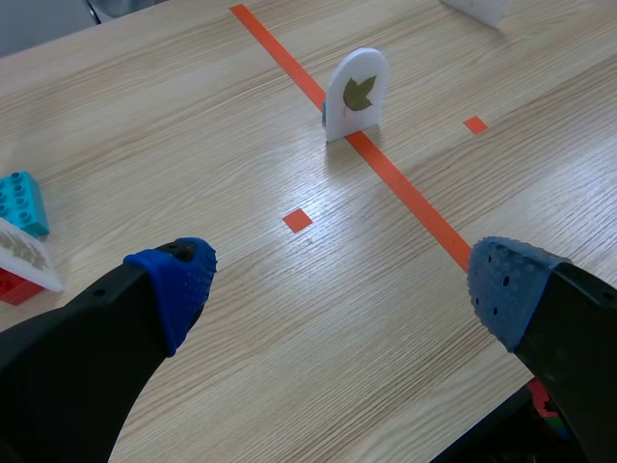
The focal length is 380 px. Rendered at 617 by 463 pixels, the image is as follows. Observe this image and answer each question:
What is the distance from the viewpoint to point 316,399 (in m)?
0.27

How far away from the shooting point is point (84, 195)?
14.06 inches

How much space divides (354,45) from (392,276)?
0.963 ft

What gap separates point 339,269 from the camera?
1.047ft

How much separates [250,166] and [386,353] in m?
0.21

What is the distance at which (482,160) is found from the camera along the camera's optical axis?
1.211 feet

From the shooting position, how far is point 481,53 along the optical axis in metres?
0.44

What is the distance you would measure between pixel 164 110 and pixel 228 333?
25.6 centimetres

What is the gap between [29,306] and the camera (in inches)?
12.09

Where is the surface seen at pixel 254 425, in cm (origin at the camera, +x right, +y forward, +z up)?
(-4.1, 26.7, -13.2)

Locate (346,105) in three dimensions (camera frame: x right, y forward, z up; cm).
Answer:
(3.2, 35.2, 12.4)

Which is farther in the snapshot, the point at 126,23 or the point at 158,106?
the point at 126,23

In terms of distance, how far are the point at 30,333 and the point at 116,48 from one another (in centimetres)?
49.9

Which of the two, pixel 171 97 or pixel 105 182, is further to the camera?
pixel 171 97

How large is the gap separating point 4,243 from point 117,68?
264 mm

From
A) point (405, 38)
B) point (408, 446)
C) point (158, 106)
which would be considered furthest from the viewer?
point (405, 38)

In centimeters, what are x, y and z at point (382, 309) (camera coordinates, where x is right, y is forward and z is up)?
(5.6, 30.3, -5.6)

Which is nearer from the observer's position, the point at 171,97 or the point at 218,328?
the point at 218,328

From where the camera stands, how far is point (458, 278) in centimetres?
31.4

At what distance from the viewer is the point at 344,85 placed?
0.33 metres

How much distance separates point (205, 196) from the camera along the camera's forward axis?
1.164ft

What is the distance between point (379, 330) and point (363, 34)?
1.177ft

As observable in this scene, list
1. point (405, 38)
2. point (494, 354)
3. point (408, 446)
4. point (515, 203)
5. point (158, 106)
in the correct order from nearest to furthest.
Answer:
point (408, 446) < point (494, 354) < point (515, 203) < point (158, 106) < point (405, 38)
